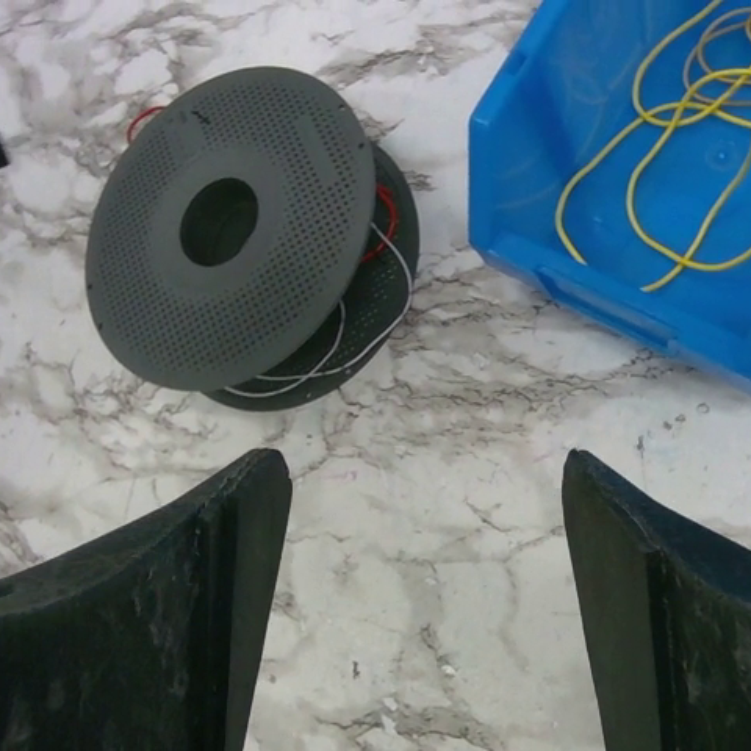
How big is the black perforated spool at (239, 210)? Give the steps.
True size ≈ 19.6 cm
Endpoints: (153, 383), (307, 75)
Size in pixels = √((307 − 153)² + (383 − 75)²) = 344 px
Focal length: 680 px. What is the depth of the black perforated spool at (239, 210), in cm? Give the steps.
Distance from the camera = focal length × true size ÷ size in pixels = 680 × 19.6 ÷ 344 = 38.7 cm
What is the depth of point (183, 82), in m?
0.52
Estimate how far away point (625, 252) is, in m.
0.36
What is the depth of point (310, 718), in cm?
37.2
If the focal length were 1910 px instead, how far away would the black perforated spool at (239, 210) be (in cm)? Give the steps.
Distance from the camera = focal length × true size ÷ size in pixels = 1910 × 19.6 ÷ 344 = 108.8 cm
